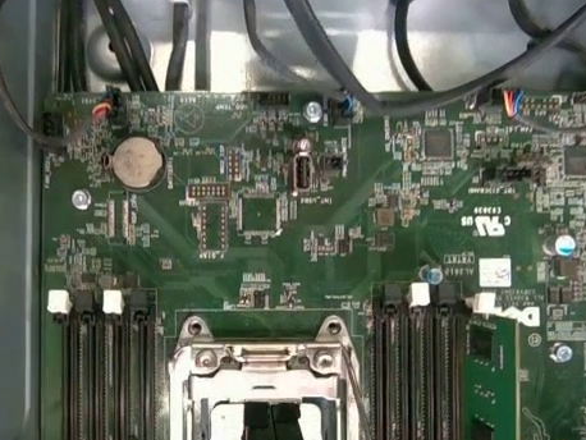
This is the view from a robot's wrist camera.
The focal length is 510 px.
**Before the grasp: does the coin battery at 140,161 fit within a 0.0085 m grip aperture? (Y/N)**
N.

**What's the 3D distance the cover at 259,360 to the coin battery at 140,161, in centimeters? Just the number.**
9.1

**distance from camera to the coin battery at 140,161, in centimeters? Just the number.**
20.1

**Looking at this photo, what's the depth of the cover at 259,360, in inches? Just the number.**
7.8

